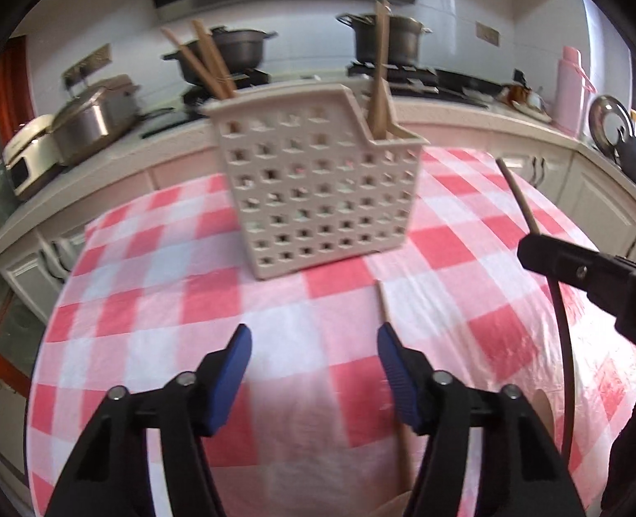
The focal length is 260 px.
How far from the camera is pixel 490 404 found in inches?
2.44

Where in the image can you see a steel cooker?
(93, 122)

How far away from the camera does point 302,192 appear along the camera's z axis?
6.75 inches

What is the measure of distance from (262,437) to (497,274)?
9.52 inches

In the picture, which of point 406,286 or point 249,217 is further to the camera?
point 406,286

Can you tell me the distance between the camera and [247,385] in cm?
15.1

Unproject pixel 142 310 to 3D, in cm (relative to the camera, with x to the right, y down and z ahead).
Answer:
(-16.8, 4.9, 19.9)

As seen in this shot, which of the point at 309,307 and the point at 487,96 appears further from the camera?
the point at 487,96

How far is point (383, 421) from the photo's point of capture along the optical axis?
129 millimetres

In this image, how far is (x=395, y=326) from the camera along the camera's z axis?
0.581 ft

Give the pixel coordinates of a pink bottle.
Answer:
(572, 88)

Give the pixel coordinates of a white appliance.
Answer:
[26, 154]

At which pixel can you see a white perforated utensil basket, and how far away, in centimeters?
(316, 192), 17.3 centimeters

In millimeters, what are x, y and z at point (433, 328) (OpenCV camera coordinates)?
(87, 52, 173)

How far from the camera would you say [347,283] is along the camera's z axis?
210 millimetres

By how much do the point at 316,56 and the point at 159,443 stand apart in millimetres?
1080

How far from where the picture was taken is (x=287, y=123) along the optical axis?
5.26 inches

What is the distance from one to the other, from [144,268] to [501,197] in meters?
0.492

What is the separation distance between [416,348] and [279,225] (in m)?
0.132

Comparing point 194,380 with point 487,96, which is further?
point 487,96

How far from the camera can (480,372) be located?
0.141m
